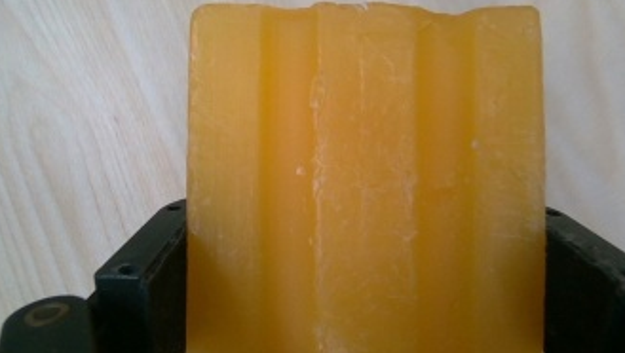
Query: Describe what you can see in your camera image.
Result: A yellowish-orange block with vertical grooves and a scuffed surface sits between black gripper parts, with a pale wood-grain surface behind it.
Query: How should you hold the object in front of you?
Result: Grip its two sides firmly and evenly
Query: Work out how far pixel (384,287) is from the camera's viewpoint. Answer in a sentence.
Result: Pixel (384,287) is at a depth of 7.5cm.
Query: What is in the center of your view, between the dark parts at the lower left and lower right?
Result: A ridged, translucent orange block
